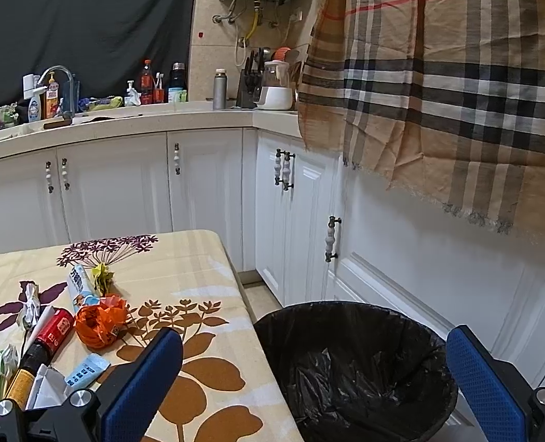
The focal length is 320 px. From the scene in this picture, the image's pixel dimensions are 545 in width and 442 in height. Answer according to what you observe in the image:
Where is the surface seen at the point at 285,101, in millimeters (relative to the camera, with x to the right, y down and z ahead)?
(48, -532, 1358)

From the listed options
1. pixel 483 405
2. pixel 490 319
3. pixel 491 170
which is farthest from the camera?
pixel 490 319

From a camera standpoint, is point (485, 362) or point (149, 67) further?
point (149, 67)

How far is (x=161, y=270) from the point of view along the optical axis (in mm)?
398

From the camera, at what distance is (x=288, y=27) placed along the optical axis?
1.567m

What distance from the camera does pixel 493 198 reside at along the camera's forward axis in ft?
1.071

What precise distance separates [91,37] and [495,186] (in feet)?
6.170

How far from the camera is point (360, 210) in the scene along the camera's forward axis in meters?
0.669

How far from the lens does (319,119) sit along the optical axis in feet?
2.123

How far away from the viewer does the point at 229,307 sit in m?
0.329

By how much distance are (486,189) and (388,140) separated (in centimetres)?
18.5

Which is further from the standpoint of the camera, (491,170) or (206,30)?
(206,30)

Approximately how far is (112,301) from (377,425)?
35.5 cm

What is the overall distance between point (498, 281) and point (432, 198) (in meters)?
0.157

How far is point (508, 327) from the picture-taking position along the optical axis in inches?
13.67

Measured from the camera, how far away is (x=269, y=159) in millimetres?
1134

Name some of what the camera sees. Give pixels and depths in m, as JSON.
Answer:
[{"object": "black-lined trash bin", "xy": [356, 382], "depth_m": 0.430}, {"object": "plaid cloth", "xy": [479, 77], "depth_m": 0.307}]

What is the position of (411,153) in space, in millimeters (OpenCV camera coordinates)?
(204, -104, 439)
